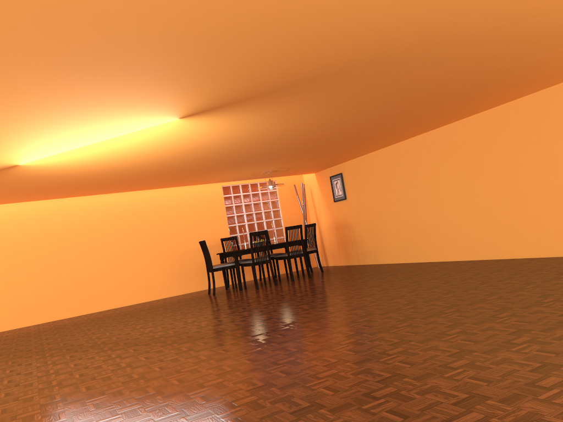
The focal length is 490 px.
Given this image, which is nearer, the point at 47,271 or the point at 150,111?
the point at 150,111

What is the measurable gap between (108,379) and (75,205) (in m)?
5.07

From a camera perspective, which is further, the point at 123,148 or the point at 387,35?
the point at 123,148

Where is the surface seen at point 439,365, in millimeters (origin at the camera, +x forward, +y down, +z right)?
(2144, 680, 695)

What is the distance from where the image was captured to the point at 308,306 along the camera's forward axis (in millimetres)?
4478

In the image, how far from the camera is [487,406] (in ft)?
5.34

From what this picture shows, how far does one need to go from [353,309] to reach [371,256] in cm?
393

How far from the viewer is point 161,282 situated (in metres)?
7.84

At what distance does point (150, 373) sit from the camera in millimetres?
2872

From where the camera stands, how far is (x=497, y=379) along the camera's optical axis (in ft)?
6.11

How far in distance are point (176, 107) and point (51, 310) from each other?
193 inches

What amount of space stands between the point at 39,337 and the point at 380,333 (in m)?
4.19

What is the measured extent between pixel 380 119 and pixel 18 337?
4852mm

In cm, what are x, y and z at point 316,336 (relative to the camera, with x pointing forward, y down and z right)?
(316, 81, 23)

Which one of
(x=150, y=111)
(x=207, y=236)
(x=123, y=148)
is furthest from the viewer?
(x=207, y=236)

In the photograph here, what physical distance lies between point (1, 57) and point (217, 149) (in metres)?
3.04

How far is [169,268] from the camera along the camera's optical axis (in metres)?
7.93

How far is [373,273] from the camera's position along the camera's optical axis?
21.0 ft

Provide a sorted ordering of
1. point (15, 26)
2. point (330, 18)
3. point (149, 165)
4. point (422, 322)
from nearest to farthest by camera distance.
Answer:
1. point (15, 26)
2. point (330, 18)
3. point (422, 322)
4. point (149, 165)

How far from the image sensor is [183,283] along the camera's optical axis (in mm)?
8004

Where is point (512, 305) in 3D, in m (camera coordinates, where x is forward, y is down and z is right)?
(3.10, 0.60, 1.47)

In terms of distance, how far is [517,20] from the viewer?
9.51 feet
